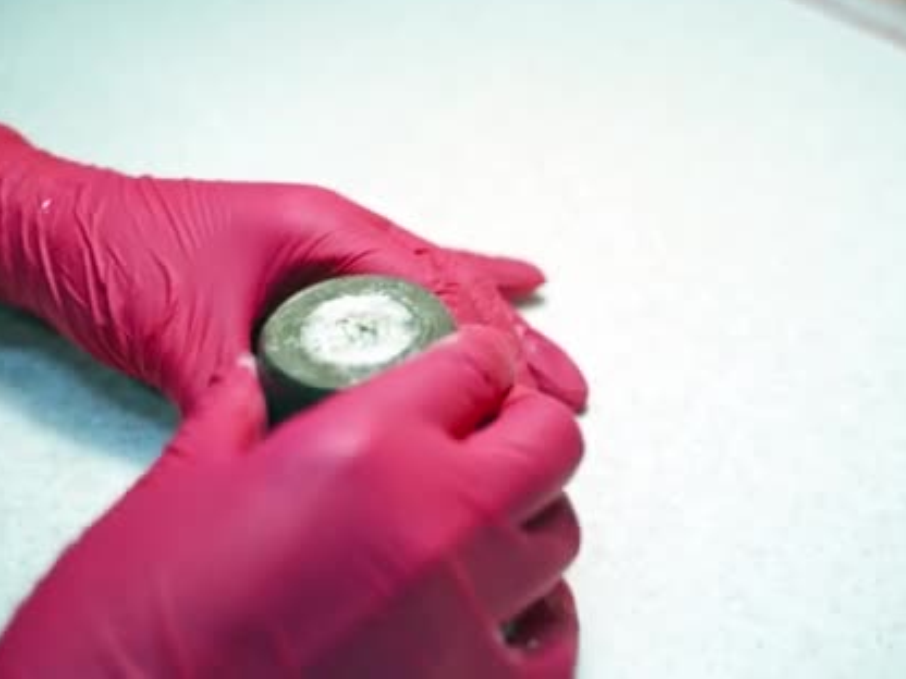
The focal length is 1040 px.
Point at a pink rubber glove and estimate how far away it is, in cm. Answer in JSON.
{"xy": [179, 260], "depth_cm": 28.2}
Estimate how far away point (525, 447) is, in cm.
22.8
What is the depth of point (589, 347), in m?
0.35
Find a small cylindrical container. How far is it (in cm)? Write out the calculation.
Pixel: (343, 338)
Opposite edges: (260, 373), (438, 299)
Span in the image = sqrt((438 - 260)^2 + (373 - 299)^2) = 193 px
Physical span: about 4.4 cm
Distance from the camera = focal length * physical span / span in the image = 1040 * 4.4 / 193 = 23.7 cm
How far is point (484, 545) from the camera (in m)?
0.22
